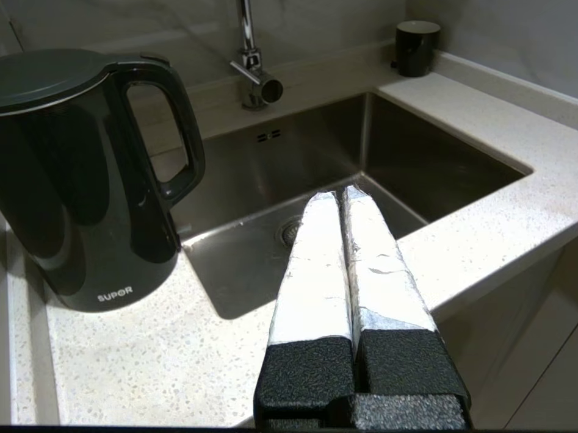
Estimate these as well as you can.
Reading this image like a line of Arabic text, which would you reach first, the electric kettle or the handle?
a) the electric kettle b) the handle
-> b
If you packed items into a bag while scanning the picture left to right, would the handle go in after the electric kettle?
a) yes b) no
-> a
